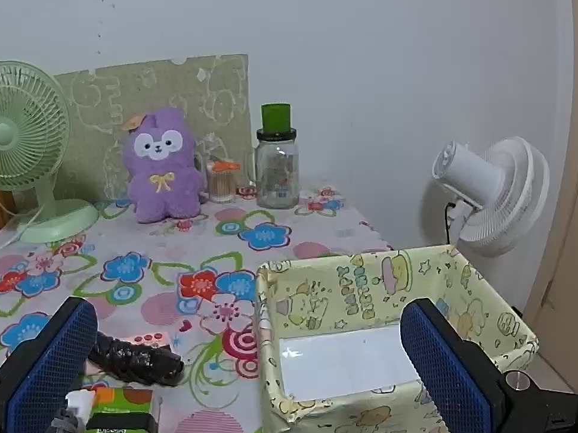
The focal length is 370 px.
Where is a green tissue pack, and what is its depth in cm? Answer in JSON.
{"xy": [123, 429], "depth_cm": 23.0}
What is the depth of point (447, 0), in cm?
70.2
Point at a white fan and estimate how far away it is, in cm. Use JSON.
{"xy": [490, 193], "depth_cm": 67.6}
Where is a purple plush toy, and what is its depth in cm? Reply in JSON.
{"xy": [163, 173], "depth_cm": 63.6}
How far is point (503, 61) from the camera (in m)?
0.77
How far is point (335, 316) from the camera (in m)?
0.33
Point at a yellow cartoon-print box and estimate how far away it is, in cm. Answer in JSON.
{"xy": [370, 420], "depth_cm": 18.2}
